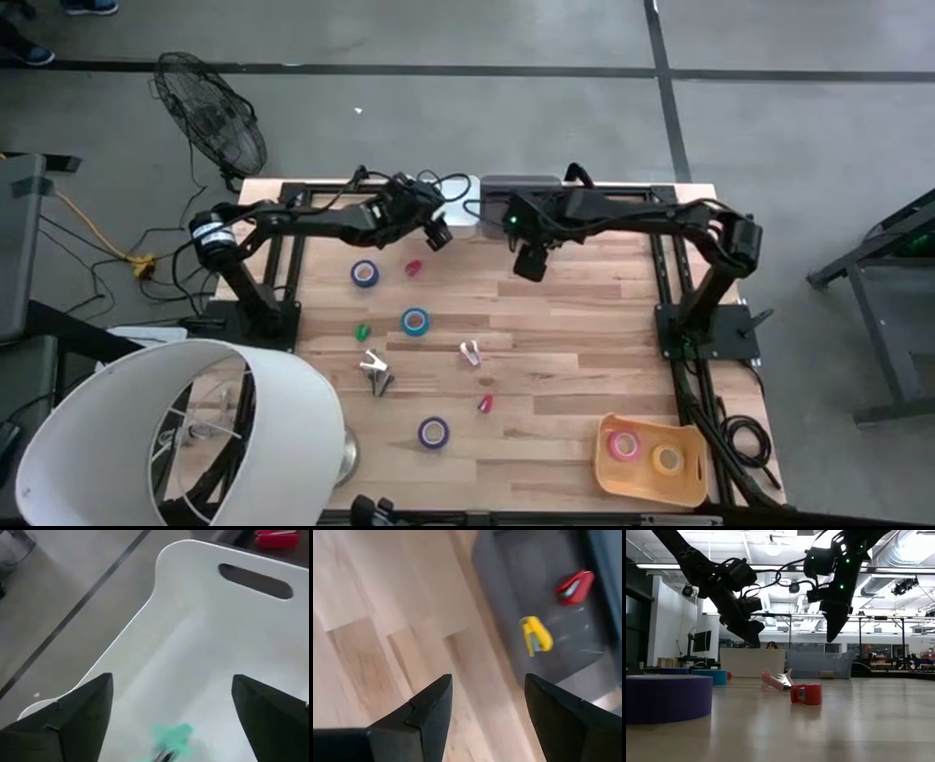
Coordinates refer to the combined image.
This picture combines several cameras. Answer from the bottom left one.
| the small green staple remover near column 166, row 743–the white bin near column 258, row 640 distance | 0.11 m |
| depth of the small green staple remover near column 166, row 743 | 0.19 m |
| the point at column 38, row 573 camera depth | 2.17 m |
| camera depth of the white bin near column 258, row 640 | 0.19 m |
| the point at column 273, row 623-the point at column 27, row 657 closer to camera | The point at column 273, row 623 |
